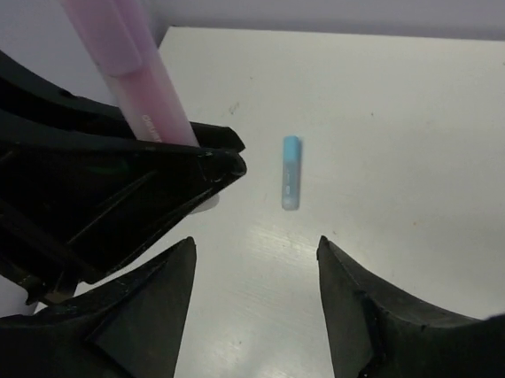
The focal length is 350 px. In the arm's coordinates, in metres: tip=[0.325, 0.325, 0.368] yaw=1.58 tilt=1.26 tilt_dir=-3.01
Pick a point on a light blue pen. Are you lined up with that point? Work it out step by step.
Light blue pen: at (292, 144)
Going straight down, the gripper lands at: (363, 308)
Error right in the picture ≈ -0.083 m
Error up in the picture ≈ 0.247 m
Picture right, in the arm's axes = (cos(yaw), sin(yaw)) = (cos(1.58), sin(1.58)) = (-0.009, 1.000)
Picture up, in the arm's axes = (-sin(yaw), cos(yaw)) = (-1.000, -0.009)
Move = error right × picture right + error up × picture up = -0.083 × (-0.009, 1.000) + 0.247 × (-1.000, -0.009) = (-0.246, -0.085) m
Goal = tip + move = (0.325, 0.325) + (-0.246, -0.085) = (0.079, 0.240) m
Length of the move = √((-0.246)² + (-0.085)²) = 0.260 m
Lined up (within 0.02 m)? 0.260 ≥ 0.02, so no
